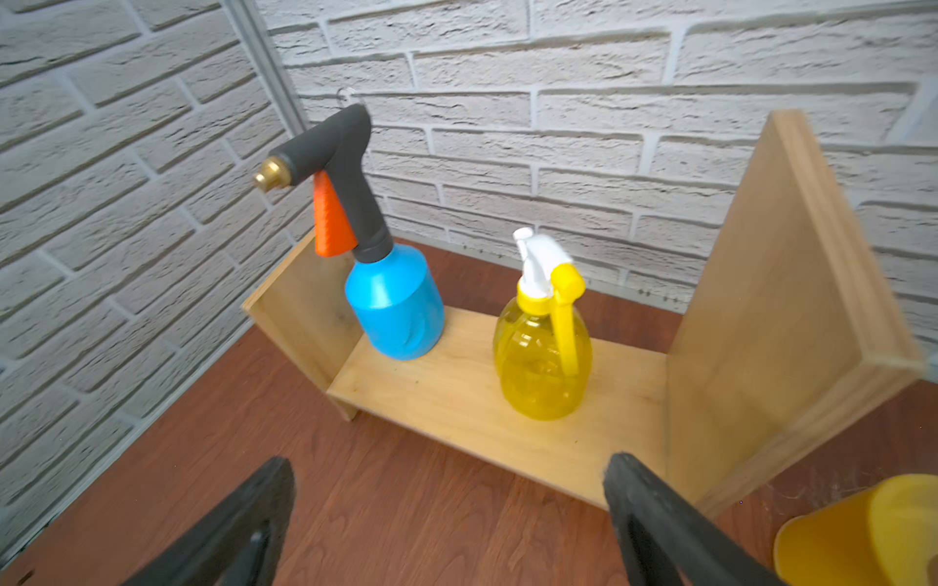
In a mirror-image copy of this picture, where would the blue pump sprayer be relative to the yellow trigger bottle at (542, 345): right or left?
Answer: Right.
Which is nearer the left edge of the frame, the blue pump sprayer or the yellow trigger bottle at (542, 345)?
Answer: The blue pump sprayer.
